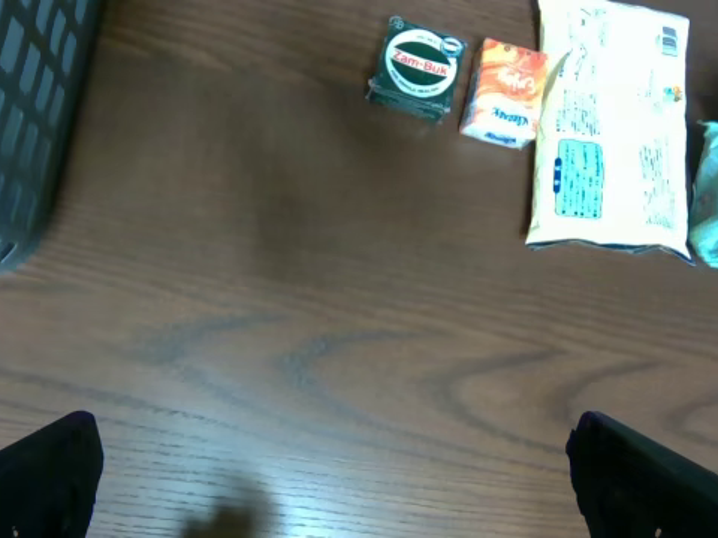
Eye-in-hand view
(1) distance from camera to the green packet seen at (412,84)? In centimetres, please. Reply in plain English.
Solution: The camera is separated from the green packet seen at (412,84) by 36.0 cm.
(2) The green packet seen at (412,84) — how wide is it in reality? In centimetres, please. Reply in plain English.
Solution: The span of the green packet seen at (412,84) from edge to edge is 5.9 cm.
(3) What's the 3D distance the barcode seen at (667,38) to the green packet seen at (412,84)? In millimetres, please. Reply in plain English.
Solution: Going straight from the barcode seen at (667,38) to the green packet seen at (412,84) covers 210 mm.
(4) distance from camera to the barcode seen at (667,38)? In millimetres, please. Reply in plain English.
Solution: The z-distance from the camera to the barcode seen at (667,38) is 377 mm.
